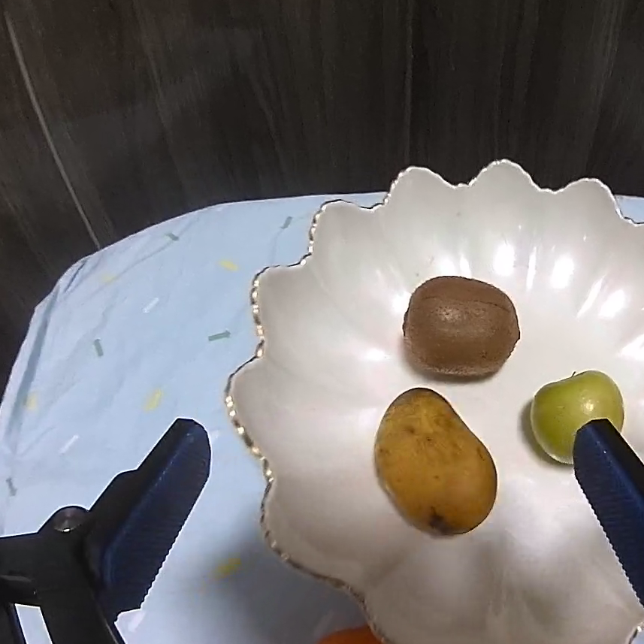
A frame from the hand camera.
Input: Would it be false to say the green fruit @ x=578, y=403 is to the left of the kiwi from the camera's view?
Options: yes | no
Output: yes
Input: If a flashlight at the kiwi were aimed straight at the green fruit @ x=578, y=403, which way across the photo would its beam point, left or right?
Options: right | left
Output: right
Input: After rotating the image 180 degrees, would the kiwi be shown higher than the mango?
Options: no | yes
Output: no
